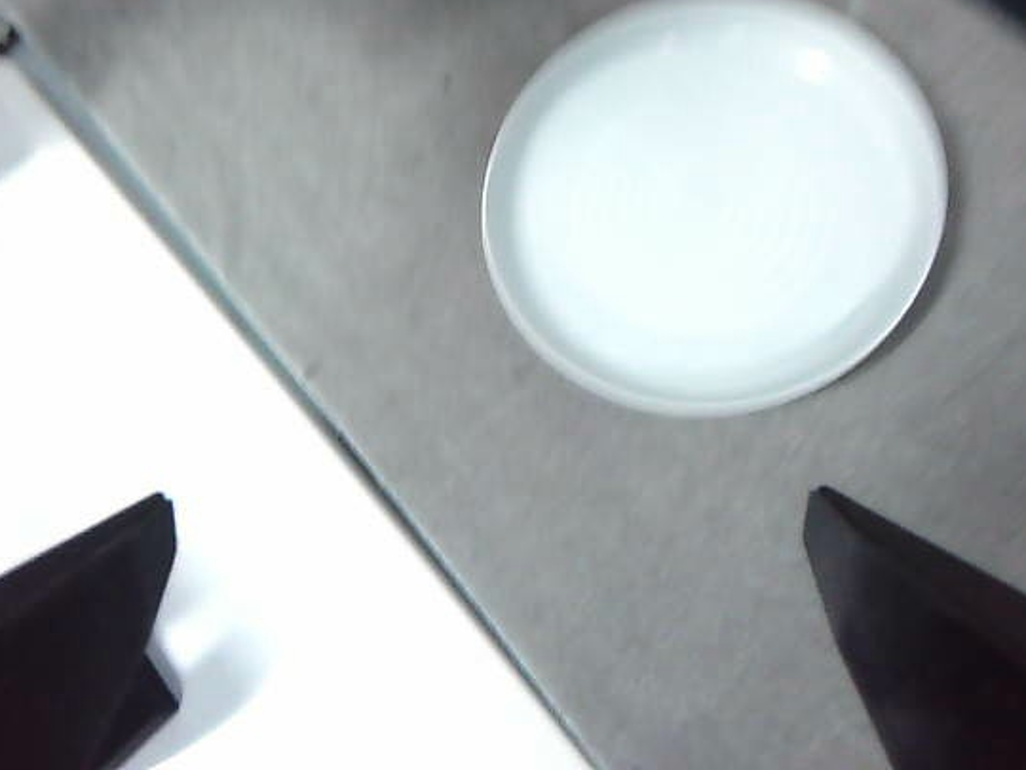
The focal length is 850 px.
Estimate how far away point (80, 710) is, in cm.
10.0
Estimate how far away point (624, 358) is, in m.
0.363
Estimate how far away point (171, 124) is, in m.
0.464
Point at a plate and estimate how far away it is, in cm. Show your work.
Location: (717, 179)
Opposite edges: (483, 202), (945, 202)
Span in the image = 945 − 483 = 462 px
True span ≈ 18.6 cm
Distance from the camera = focal length × true span / span in the image = 850 × 18.6 / 462 = 34.2 cm
